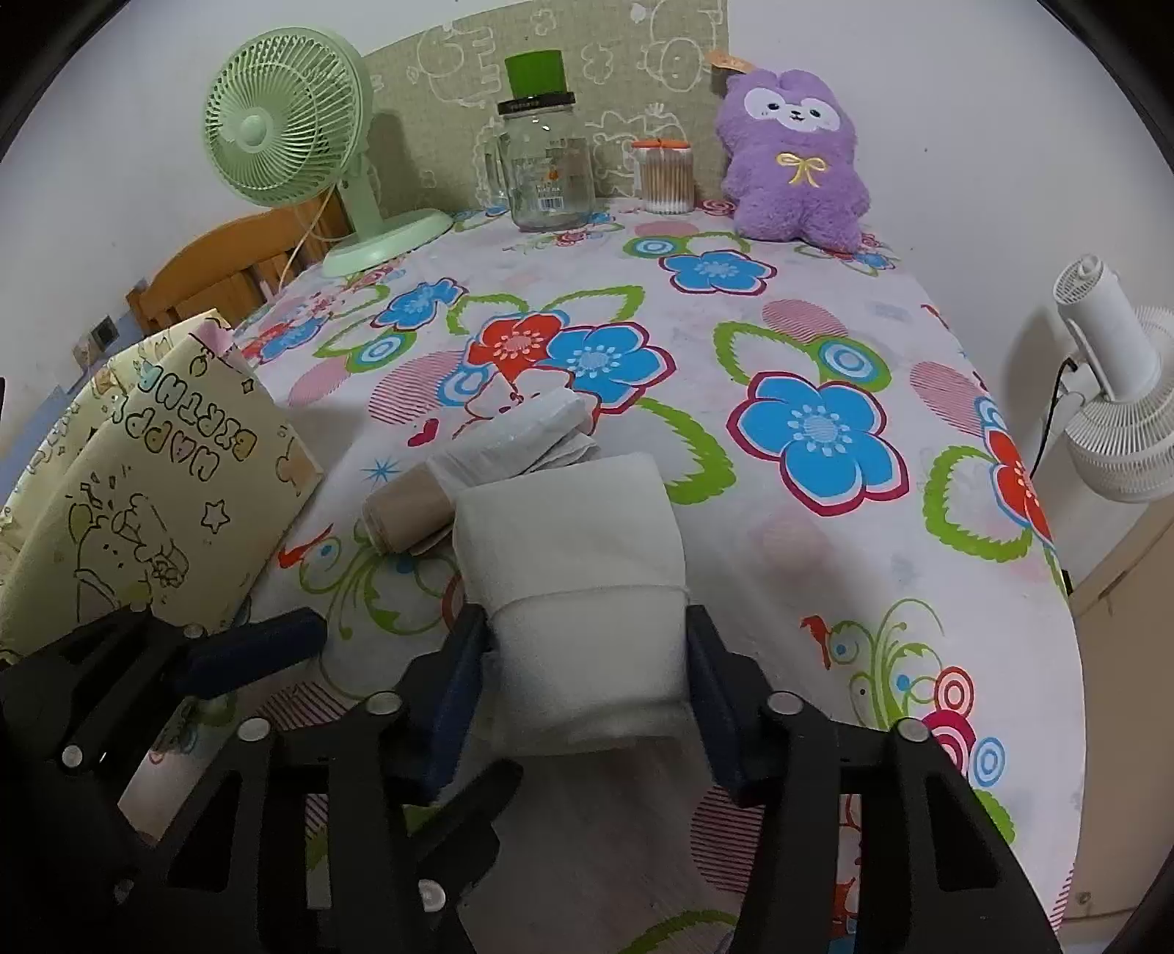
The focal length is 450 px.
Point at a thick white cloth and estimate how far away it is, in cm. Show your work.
Pixel: (572, 558)
Endpoints: (491, 625), (684, 587)
Size in pixels = sqrt((684 - 491)**2 + (625 - 587)**2) = 197 px
Real size ~ 4.9 cm
Distance from the camera = focal length * real size / size in pixels = 450 * 4.9 / 197 = 11.2 cm
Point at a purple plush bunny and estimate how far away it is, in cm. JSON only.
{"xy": [800, 164], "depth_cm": 26.9}
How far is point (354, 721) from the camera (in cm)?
6.8
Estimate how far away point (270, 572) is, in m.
0.161
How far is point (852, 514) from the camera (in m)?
0.145
